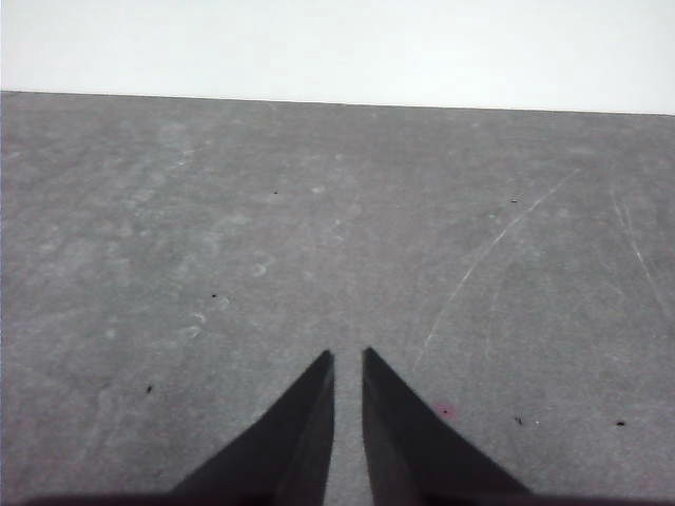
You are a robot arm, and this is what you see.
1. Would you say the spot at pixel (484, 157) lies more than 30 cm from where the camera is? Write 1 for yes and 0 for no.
1
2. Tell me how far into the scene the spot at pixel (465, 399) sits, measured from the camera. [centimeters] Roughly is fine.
around 26 cm
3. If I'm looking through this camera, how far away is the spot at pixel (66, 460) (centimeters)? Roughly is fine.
around 22 cm
